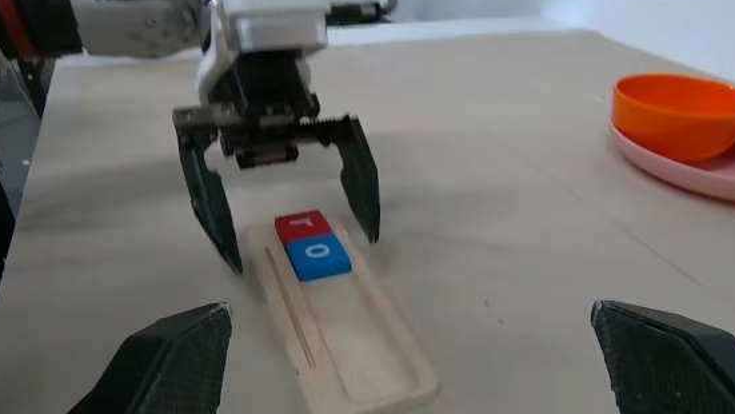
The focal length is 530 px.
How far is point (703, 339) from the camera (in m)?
0.073
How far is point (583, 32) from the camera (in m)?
0.801
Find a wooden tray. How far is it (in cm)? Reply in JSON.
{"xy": [362, 365], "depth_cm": 24.5}
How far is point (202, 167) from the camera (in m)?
0.276
